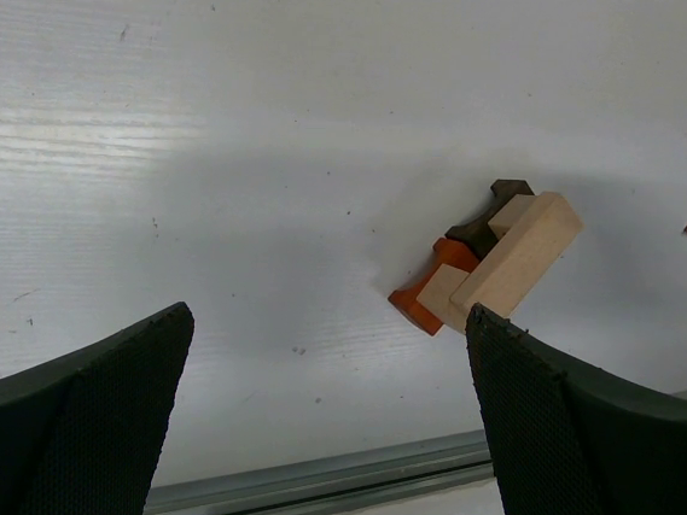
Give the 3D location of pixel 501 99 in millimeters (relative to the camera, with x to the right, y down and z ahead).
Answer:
(112, -112, 335)

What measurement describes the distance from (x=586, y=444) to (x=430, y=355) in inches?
11.17

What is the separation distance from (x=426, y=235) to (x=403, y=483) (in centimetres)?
19.2

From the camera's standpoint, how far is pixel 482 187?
342mm

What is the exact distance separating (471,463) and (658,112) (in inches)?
12.91

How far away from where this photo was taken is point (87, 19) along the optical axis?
0.798 ft

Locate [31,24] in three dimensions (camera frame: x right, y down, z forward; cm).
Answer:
(-15.6, -11.7, 23.6)

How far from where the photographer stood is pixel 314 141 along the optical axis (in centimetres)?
29.5

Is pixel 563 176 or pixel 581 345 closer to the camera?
pixel 563 176

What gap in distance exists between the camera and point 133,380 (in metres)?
0.11

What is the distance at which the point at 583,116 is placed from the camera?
362 millimetres

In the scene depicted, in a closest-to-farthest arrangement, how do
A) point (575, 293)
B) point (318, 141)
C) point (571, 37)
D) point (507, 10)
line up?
1. point (318, 141)
2. point (507, 10)
3. point (571, 37)
4. point (575, 293)

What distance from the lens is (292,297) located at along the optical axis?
0.31 metres

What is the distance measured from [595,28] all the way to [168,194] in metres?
0.33

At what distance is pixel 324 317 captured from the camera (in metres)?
0.32

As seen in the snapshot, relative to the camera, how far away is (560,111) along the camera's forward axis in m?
0.35

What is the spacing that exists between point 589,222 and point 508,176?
3.59 inches

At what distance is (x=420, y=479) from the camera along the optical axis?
1.208 feet

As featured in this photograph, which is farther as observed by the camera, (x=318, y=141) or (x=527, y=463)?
(x=318, y=141)

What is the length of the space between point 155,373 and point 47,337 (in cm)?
18.3

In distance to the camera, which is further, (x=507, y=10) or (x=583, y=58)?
(x=583, y=58)

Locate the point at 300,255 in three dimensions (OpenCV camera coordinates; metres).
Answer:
(-0.028, -0.001, 0.304)

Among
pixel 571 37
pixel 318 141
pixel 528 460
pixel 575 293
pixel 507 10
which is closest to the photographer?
pixel 528 460
